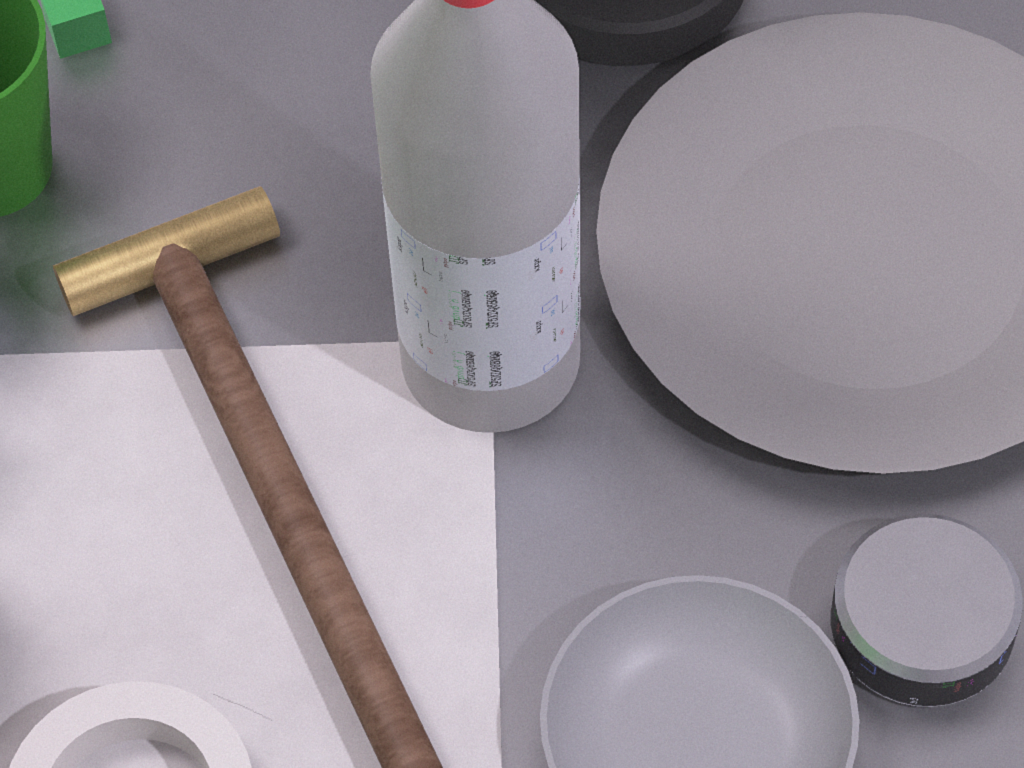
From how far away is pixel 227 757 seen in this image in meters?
1.324

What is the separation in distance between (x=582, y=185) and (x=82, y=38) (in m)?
0.274

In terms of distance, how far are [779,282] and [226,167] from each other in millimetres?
288

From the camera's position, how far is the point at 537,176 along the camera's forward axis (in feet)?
4.132

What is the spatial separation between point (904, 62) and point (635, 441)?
255mm

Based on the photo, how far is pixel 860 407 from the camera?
1.427 meters

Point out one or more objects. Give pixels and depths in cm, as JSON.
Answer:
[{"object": "plate", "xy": [831, 241], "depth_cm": 148.0}, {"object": "block", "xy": [76, 25], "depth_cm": 153.5}]

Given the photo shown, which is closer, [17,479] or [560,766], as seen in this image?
[560,766]

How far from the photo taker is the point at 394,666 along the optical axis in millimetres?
1356

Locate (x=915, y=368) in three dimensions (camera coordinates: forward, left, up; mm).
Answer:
(1442, -196, 8)

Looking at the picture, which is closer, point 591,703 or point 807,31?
point 591,703

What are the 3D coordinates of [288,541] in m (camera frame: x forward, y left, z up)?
(1.380, 0.104, -0.073)

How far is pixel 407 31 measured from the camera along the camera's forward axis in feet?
4.020

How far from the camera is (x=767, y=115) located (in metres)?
1.514

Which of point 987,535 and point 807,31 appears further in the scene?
point 807,31

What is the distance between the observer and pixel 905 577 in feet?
4.431

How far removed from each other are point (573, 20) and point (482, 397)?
22.8cm

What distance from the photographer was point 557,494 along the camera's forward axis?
1416 mm
